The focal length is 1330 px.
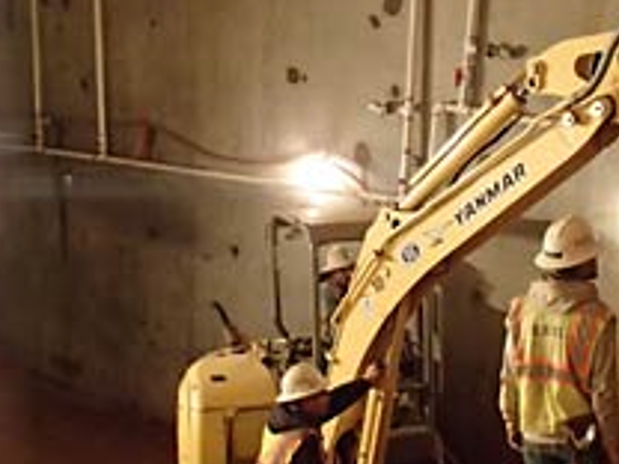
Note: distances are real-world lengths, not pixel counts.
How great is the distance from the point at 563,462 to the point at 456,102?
4070 millimetres

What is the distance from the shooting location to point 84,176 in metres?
13.9

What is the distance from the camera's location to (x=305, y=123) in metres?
11.2

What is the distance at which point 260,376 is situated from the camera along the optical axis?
8.36 metres

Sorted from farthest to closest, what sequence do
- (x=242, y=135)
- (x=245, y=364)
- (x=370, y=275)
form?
(x=242, y=135)
(x=245, y=364)
(x=370, y=275)

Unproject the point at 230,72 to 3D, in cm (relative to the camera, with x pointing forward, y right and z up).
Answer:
(1191, -66, 138)

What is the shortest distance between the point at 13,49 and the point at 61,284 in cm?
259

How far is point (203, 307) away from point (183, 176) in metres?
1.20

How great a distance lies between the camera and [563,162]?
5.76 meters

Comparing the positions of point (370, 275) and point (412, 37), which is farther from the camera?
point (412, 37)

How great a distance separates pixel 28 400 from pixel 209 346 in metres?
2.67

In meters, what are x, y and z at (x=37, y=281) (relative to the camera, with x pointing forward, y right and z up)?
(14.84, -2.83, -0.52)

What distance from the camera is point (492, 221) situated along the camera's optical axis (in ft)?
20.2

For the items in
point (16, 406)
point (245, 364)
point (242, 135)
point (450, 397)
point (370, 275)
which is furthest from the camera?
point (16, 406)

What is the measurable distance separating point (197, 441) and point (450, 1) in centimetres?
381

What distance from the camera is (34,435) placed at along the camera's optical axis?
13009mm

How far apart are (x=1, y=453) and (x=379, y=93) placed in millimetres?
4900

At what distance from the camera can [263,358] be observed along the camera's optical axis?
28.5 feet

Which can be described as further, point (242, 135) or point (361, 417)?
point (242, 135)

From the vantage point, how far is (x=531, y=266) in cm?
940

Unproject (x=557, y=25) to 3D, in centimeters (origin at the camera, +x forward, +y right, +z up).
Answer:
(923, 173, 145)

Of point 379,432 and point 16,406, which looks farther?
point 16,406

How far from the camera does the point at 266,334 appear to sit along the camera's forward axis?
37.9ft
